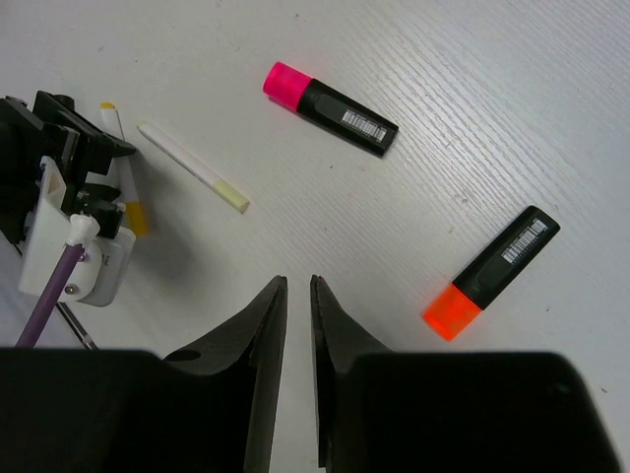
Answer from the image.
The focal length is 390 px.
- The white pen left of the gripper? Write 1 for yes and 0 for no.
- 1
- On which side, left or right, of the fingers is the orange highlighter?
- right
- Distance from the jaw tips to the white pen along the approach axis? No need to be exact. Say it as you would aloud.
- seventeen centimetres
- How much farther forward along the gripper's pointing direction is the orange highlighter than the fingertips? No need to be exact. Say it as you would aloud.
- seven centimetres
